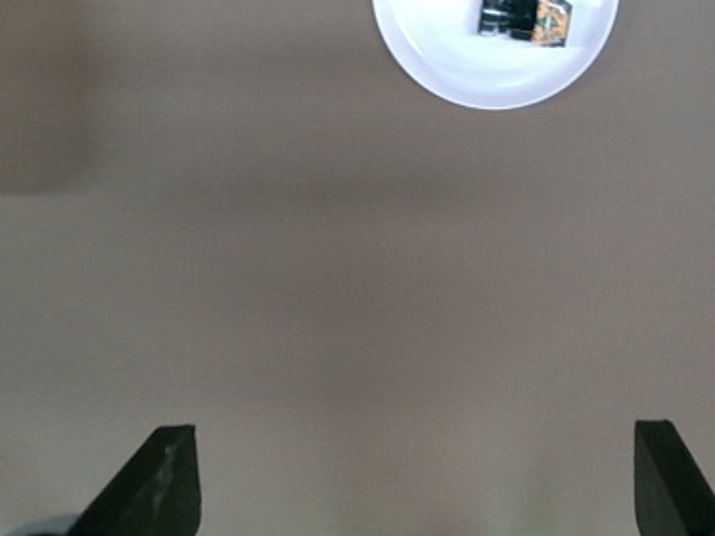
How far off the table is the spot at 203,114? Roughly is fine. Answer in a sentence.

Its height is 0 cm.

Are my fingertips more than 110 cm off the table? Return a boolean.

false

